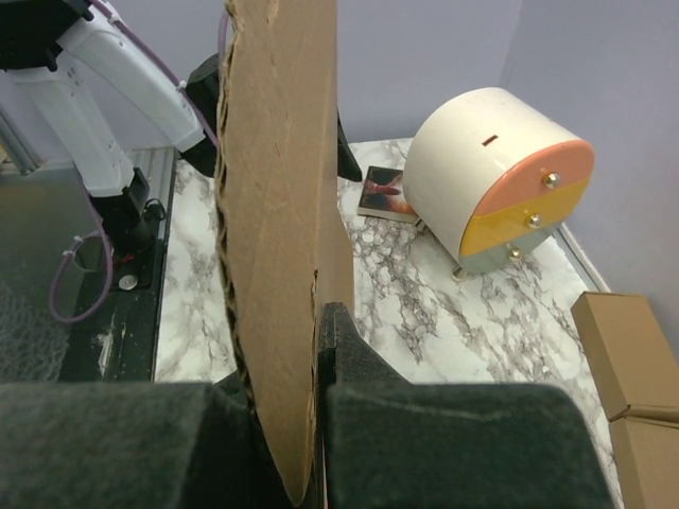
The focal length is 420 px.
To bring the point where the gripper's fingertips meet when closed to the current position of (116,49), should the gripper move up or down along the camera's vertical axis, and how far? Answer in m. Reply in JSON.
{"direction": "up", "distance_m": 0.246}

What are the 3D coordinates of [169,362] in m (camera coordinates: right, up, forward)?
(-0.250, -0.153, 0.603)

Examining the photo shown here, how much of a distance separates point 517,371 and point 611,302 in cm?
18.2

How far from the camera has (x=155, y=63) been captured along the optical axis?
0.497 meters

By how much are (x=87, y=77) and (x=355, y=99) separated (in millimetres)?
534

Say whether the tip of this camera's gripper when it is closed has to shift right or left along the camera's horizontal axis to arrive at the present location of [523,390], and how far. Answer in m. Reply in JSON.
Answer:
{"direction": "right", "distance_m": 0.022}

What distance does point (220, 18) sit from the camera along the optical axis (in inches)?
29.59

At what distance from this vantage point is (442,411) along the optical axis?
33 mm

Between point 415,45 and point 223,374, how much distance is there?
0.733 meters

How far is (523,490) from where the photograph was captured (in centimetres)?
3.0

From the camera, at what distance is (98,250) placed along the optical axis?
73.4 cm

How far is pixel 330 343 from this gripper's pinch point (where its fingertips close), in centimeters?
4.8

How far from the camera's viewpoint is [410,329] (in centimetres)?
64.7

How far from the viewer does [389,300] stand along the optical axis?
2.230ft

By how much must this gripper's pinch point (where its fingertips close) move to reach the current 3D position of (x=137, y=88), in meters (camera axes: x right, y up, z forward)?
(-0.233, 0.215, 0.337)

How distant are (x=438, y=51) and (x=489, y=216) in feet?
1.596

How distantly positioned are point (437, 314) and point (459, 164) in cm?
23.6

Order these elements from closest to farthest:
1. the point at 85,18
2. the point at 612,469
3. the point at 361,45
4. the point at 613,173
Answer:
the point at 85,18
the point at 612,469
the point at 613,173
the point at 361,45

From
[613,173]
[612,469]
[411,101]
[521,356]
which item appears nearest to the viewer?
[612,469]

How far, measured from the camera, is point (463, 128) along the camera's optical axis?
58.7 cm

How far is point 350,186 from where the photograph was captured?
0.857 m

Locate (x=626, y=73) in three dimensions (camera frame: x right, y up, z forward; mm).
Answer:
(433, 278, 628)

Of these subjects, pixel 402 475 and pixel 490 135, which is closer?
pixel 402 475

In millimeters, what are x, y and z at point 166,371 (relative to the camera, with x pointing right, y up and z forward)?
(-251, -165, 595)

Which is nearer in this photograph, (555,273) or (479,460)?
(479,460)

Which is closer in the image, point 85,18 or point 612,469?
point 85,18

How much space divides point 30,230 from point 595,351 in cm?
97.4
